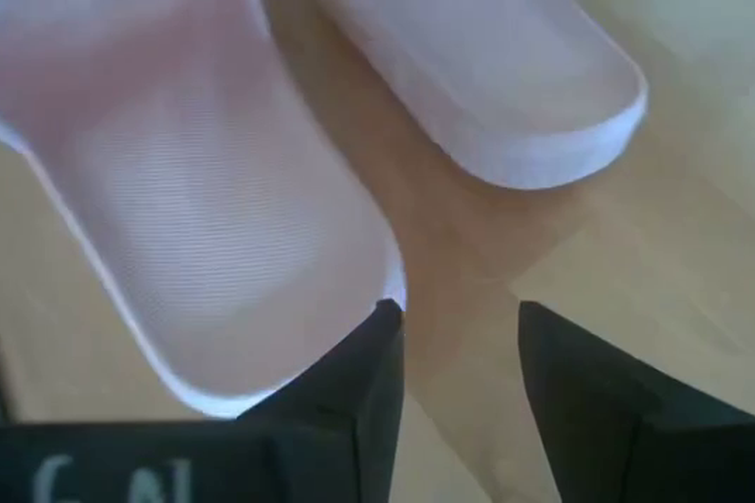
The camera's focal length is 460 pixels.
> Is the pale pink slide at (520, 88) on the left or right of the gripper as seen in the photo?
right
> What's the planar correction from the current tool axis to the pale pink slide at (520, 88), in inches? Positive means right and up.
(0.9, 2.0)
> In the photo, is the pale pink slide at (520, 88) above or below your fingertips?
above
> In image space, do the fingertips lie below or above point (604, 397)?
above
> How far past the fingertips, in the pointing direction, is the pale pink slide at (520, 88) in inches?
3.4
